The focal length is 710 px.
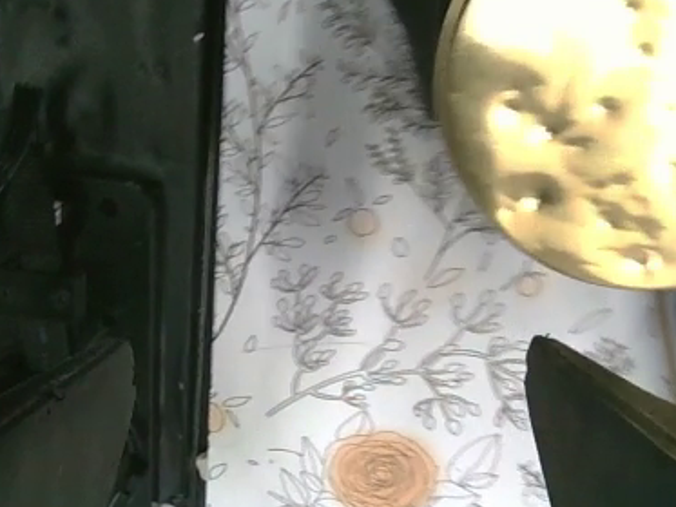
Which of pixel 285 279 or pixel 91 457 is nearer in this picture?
pixel 91 457

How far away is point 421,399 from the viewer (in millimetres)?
242

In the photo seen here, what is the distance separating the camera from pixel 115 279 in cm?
23.6

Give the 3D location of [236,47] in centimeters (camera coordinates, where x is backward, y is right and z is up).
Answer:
(-20.3, -2.9, 5.9)

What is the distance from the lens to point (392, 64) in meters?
0.200

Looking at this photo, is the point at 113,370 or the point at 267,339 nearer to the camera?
the point at 113,370

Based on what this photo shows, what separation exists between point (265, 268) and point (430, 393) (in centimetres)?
7.0

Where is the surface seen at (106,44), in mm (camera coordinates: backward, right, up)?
(-210, -68, 62)

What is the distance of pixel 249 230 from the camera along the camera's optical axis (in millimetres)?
225

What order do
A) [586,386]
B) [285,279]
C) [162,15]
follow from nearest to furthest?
[586,386], [162,15], [285,279]

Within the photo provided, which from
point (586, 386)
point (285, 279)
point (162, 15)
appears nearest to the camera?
point (586, 386)

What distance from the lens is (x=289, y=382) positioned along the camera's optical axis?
24.5 centimetres

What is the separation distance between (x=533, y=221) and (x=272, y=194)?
0.318ft

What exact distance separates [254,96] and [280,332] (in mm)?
78

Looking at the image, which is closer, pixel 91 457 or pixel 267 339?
pixel 91 457

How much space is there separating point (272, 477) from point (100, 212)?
0.114 metres

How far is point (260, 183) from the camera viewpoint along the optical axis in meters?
0.219

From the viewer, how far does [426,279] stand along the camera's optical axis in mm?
224

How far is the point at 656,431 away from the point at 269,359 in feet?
0.536

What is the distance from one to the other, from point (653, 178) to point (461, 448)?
13.9 centimetres

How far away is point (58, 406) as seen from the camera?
10.8cm

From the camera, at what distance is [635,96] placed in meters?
0.131

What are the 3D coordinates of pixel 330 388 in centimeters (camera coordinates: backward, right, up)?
(-24.4, -0.3, -4.6)
